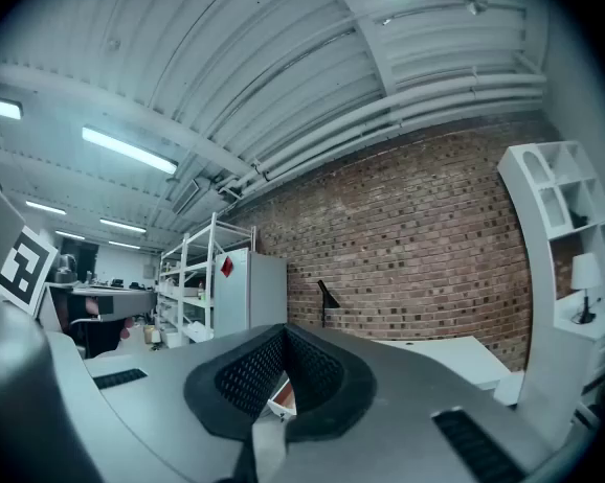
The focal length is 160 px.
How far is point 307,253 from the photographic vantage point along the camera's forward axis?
1.57 metres

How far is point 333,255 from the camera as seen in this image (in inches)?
55.70

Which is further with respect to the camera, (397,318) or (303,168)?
(303,168)

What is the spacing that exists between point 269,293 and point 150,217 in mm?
3820

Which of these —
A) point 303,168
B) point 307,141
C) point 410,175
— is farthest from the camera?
point 303,168

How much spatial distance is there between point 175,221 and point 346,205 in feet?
12.89

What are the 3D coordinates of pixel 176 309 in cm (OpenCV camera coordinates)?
(-179.2, 99.5, 173.9)

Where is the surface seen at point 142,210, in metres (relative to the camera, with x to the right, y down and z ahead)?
(-3.569, -0.723, 2.496)

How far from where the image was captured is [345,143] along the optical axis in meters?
1.38

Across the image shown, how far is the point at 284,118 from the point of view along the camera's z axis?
1.43 metres

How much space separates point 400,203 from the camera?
1.19 meters

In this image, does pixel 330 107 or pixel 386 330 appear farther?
pixel 330 107

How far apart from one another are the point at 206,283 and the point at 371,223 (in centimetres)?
159.1

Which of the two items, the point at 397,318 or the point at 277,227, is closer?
the point at 397,318

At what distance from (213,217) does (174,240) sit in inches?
154.28

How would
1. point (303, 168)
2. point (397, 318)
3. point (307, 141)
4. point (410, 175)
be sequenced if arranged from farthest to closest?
point (303, 168) → point (307, 141) → point (410, 175) → point (397, 318)

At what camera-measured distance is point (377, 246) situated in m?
1.23

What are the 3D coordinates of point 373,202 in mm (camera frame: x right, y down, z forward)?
(621, -342, 1315)

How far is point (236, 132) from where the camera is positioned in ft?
4.88

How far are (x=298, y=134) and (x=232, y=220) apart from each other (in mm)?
1659

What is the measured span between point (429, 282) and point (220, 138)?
8.099ft

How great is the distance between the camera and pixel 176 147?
4.772 feet

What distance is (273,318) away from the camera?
1291 millimetres
